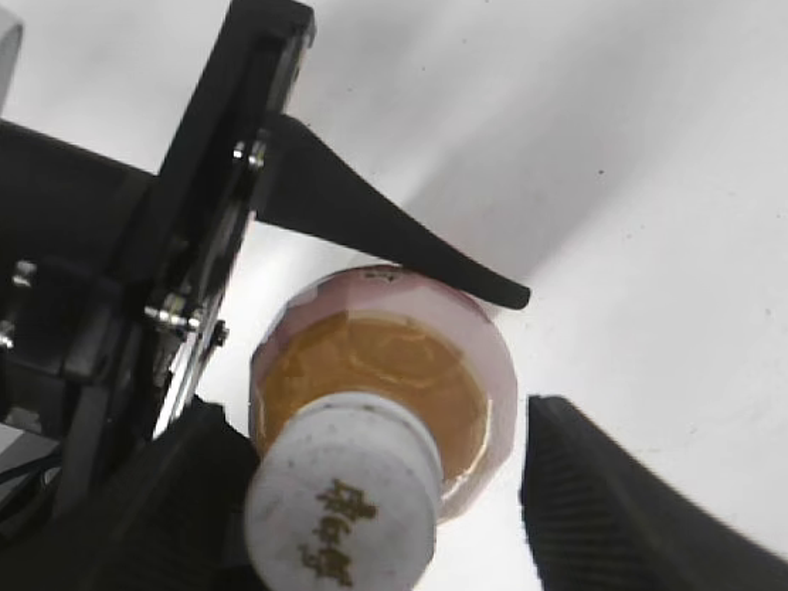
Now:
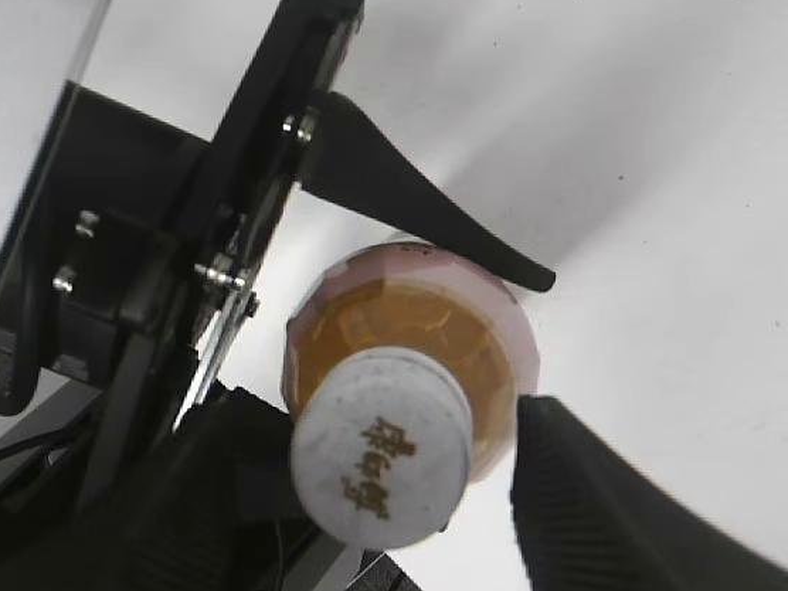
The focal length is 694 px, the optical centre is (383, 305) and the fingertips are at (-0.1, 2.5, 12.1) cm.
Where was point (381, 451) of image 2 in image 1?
[339, 515]
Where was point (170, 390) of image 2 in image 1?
[133, 434]
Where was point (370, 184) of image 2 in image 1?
[328, 211]
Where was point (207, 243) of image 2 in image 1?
[159, 282]
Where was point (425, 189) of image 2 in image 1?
[387, 211]
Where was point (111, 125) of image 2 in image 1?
[44, 164]
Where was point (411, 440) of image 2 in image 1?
[371, 501]
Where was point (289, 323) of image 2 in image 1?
[253, 359]
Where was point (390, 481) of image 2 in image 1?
[351, 546]
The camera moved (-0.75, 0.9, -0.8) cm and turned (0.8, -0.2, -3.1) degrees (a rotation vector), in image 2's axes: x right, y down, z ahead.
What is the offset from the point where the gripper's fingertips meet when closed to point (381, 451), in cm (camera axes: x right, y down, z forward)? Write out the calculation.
In image 1: (339, 515)
Lens distortion: small
With the camera's turn undone = (339, 515) rotated by (-0.8, 0.2, 3.1) degrees = (330, 523)
Disparity in y = 523 - 451 = 72 px
Pixels from centre = 523 - 305 = 218 px
Depth = (focal length * move down - pixels from centre * move ahead) / disparity = (694 * 0.9 - 218 * (-0.8)) / 72 = (624.6 - (-174.4)) / 72 = 799 / 72 = 11.1 cm
Right of the camera = (x - centre x) * depth / focal length = (381 - 383) * 11.1 / 694 = 0.0 cm
Down from the camera = (y - centre y) * depth / focal length = (451 - 305) * 11.1 / 694 = 2.3 cm
Offset = (right, down, depth) - fingertips = (0.0, 2.3, 11.1) - (-0.1, 2.5, 12.1) = (0.1, -0.2, -1.0) cm
If I closed now, would that point be between the fingertips? yes
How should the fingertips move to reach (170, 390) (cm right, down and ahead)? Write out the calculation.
In image 1: (133, 434)
Lens distortion: small
With the camera's turn undone = (133, 434) rotated by (-0.8, 0.2, 3.1) degrees = (128, 430)
Disparity in x = 128 - 170 = -42 px
Pixels from centre = 128 - 383 = -255 px
Depth = (focal length * move right - pixels from centre * move ahead) / disparity = (694 * (-0.75) - (-255) * (-0.8)) / (-42) = (-520.5 - 204) / (-42) = -724.5 / (-42) = 17.2 cm
Right of the camera = (x - centre x) * depth / focal length = (170 - 383) * 17.2 / 694 = -5.3 cm
Down from the camera = (y - centre y) * depth / focal length = (390 - 305) * 17.2 / 694 = 2.1 cm
Offset = (right, down, depth) - fingertips = (-5.3, 2.1, 17.2) - (-0.1, 2.5, 12.1) = (-5.2, -0.4, 5.1) cm
If I closed now, would that point be between the fingertips? no
